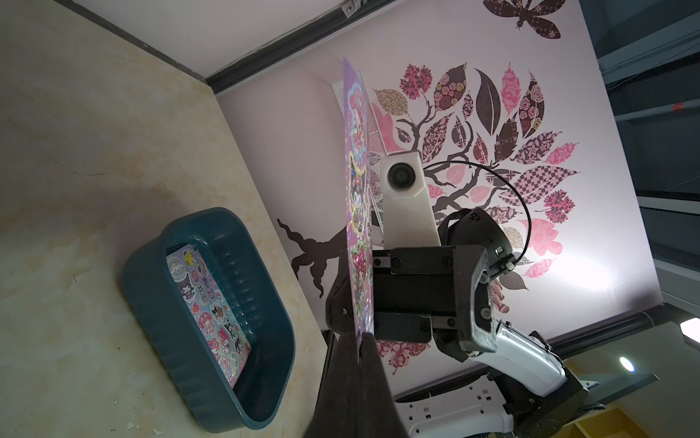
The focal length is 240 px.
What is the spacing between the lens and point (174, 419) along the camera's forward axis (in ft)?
0.818

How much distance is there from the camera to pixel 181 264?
31.1 centimetres

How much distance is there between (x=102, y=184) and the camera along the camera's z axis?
268mm

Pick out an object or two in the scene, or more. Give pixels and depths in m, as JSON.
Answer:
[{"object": "sheet", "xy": [357, 190], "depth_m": 0.096}]

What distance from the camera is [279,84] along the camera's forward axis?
674 millimetres

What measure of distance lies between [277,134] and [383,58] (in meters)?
0.349

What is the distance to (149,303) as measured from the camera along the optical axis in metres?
0.237

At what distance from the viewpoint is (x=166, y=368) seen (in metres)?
0.259

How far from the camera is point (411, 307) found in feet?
0.647

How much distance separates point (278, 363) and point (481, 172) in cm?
65.5

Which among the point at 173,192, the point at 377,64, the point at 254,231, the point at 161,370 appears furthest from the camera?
the point at 377,64

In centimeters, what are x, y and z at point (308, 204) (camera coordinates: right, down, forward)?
(-12.7, -1.4, 71.9)

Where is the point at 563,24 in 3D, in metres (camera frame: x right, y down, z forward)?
(0.546, -0.450, 0.631)

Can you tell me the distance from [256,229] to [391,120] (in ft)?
1.453

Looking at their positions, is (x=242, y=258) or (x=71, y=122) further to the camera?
(x=242, y=258)

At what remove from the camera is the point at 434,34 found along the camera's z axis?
64.7 cm

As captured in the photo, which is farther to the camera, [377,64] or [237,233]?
[377,64]

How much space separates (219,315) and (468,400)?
0.425 meters
